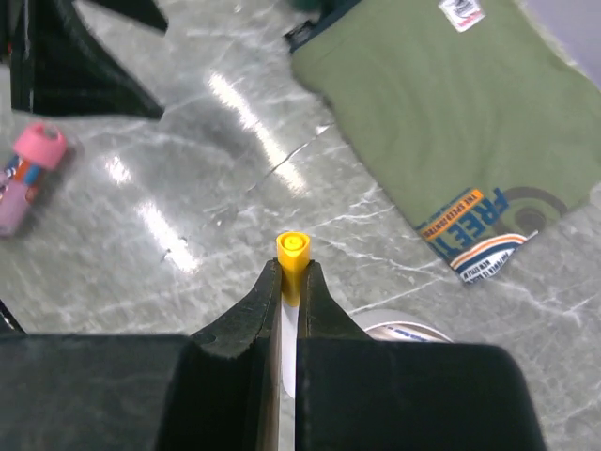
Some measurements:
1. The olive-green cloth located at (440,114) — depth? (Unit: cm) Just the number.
41.6
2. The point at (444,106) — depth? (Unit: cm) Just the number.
41.6
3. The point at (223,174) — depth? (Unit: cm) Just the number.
43.0
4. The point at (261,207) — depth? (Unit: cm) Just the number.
42.8
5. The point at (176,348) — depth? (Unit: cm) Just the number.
3.4
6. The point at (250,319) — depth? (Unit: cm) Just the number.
8.6
